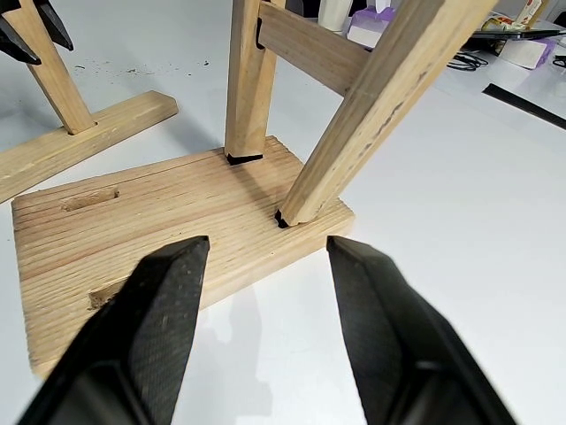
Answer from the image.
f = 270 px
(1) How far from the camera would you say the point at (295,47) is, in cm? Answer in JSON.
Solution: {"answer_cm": 17}
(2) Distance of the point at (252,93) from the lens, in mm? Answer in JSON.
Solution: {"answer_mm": 212}
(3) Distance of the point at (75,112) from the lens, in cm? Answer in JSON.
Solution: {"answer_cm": 25}
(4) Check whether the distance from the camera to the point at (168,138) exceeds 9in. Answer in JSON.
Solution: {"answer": true}
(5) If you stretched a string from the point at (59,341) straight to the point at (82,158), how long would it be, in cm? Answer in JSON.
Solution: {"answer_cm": 18}
